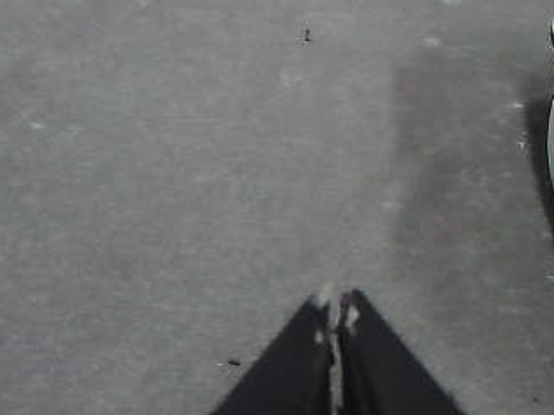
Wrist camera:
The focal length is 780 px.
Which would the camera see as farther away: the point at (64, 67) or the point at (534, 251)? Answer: point at (64, 67)
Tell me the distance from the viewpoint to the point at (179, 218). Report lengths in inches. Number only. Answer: 12.6
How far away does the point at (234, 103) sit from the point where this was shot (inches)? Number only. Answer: 15.3
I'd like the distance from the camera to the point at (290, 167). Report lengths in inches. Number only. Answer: 13.9
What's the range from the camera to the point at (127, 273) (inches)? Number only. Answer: 11.6
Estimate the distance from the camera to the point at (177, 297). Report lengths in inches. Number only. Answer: 11.3
